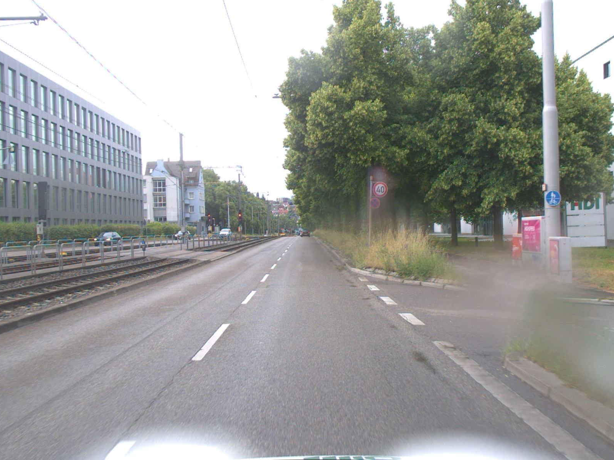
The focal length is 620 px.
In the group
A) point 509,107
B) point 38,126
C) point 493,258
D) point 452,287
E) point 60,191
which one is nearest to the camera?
point 452,287

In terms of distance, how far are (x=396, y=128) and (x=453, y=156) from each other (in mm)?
3266

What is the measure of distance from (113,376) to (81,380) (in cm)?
32

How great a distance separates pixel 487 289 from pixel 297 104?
54.7 feet

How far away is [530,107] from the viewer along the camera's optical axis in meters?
29.4

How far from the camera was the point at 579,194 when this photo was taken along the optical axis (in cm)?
2874

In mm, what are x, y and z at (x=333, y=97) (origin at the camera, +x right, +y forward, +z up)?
(1181, 27517, 5616)

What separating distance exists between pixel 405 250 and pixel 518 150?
32.6ft

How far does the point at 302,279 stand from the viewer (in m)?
19.6

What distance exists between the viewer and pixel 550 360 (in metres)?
6.57

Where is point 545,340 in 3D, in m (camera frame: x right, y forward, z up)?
(2.70, 6.95, -1.19)

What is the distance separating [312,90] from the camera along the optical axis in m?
29.8

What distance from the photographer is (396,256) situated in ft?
63.7

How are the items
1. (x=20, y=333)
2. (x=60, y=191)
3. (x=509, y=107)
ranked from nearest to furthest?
(x=20, y=333) → (x=509, y=107) → (x=60, y=191)

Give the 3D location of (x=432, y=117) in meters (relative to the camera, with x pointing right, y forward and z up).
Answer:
(6.38, 31.30, 5.45)

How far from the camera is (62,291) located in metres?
15.9

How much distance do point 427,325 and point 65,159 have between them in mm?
73158

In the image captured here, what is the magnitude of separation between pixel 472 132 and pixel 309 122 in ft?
25.4

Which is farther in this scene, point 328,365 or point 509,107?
point 509,107

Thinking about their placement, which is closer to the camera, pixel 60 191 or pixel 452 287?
pixel 452 287

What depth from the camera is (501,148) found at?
91.7ft

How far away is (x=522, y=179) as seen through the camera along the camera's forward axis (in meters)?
28.1

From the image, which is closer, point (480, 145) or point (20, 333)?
point (20, 333)
